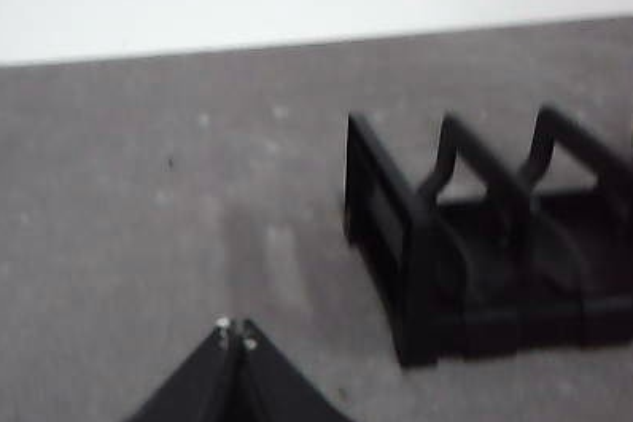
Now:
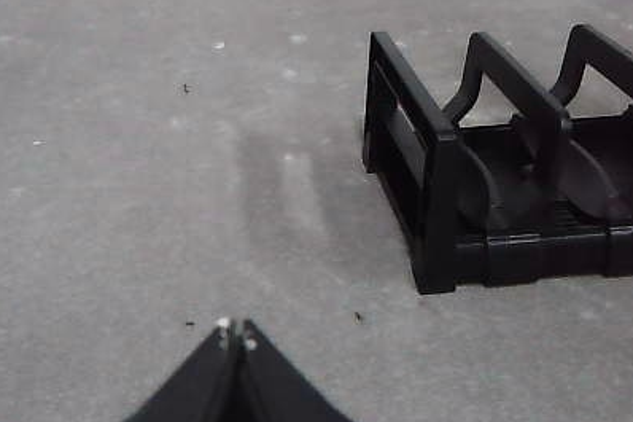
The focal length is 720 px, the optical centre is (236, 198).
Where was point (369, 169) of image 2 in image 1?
[350, 243]
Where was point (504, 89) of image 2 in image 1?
[478, 167]
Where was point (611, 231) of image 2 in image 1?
[585, 304]
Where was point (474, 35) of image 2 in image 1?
[447, 115]
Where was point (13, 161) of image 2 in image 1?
[1, 238]
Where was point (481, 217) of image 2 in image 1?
[458, 292]
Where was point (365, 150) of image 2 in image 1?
[346, 224]
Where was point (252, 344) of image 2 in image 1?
on the gripper
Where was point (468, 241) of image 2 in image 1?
[446, 316]
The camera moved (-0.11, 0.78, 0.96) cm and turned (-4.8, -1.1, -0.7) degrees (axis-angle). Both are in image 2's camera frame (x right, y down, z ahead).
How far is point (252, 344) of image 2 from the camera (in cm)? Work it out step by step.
Same point in image 1: it moves with the camera, so can't triangulate
Estimated depth ≈ 11.9 cm
